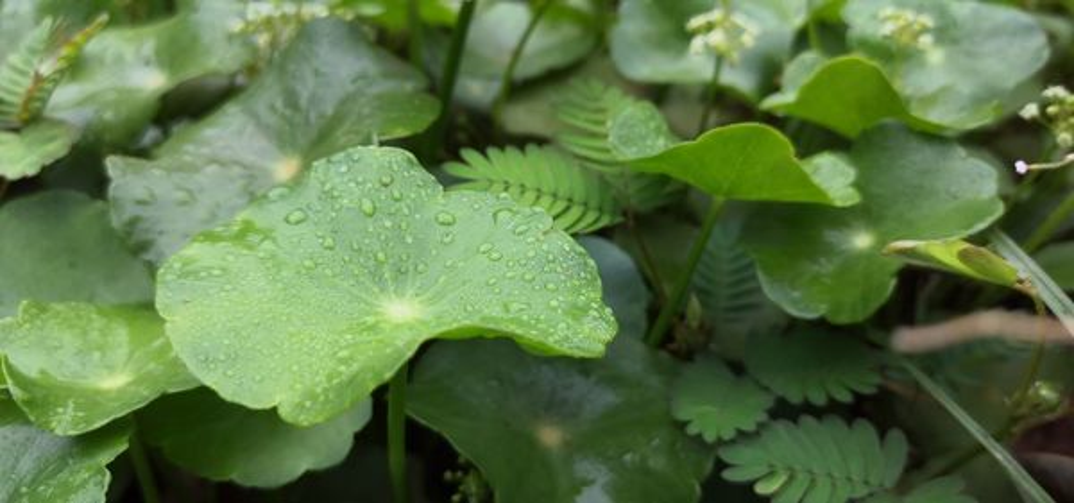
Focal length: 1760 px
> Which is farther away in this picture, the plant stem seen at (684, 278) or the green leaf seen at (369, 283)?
the plant stem
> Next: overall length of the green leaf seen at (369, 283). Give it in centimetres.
4.9 centimetres
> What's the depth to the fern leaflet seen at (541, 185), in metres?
0.234 metres
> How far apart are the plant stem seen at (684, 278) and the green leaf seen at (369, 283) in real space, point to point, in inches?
1.9 inches
